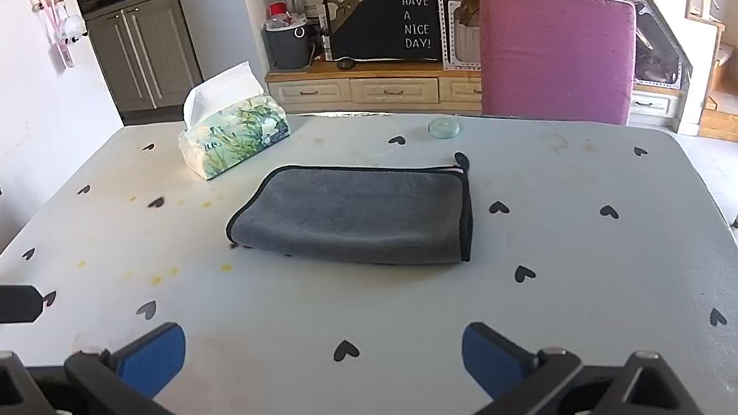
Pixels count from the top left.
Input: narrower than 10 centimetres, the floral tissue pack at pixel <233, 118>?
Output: No
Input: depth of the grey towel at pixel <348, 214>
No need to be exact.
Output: 55 centimetres
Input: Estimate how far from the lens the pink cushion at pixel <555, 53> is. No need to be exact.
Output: 159 centimetres
